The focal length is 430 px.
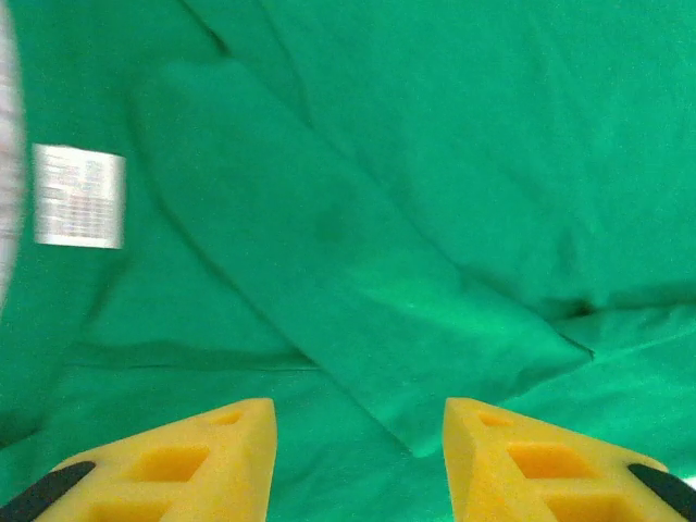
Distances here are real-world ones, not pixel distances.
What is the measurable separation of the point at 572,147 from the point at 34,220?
220mm

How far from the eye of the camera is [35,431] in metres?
0.136

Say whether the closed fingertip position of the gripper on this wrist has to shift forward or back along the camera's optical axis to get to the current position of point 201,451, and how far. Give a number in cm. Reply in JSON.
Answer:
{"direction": "back", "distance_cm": 2.3}

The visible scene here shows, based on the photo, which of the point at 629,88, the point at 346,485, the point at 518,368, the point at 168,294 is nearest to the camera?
the point at 168,294

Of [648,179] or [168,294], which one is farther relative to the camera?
[648,179]

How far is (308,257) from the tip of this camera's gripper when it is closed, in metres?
0.080

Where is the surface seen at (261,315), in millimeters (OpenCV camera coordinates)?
(-34, 20, 157)

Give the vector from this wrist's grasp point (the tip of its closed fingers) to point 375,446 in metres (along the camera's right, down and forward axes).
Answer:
(0.008, 0.040, 0.080)

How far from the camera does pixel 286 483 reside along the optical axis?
162mm

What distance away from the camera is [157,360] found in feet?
0.478

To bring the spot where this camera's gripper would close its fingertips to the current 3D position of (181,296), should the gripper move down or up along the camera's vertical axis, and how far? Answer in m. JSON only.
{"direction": "up", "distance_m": 0.023}

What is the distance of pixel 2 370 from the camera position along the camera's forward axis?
0.435 feet

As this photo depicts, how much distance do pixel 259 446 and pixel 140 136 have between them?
0.368ft

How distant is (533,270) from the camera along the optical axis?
0.196 meters

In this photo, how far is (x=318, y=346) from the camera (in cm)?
16.2

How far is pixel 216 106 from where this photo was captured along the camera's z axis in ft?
0.489

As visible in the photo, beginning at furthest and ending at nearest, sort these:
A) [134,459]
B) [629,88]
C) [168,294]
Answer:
1. [629,88]
2. [168,294]
3. [134,459]

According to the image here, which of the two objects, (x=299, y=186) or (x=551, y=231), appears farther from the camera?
(x=551, y=231)

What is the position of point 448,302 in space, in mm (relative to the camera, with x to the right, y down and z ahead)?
(40, 17, 180)

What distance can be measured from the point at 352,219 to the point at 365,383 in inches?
2.55

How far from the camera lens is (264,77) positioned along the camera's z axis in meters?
0.154

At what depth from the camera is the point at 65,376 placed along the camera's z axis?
5.41 inches

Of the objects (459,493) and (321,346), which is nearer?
(459,493)

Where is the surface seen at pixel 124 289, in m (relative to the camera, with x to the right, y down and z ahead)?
(-0.077, 0.009, 0.142)

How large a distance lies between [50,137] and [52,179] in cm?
1.3

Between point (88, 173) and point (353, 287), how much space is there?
99mm
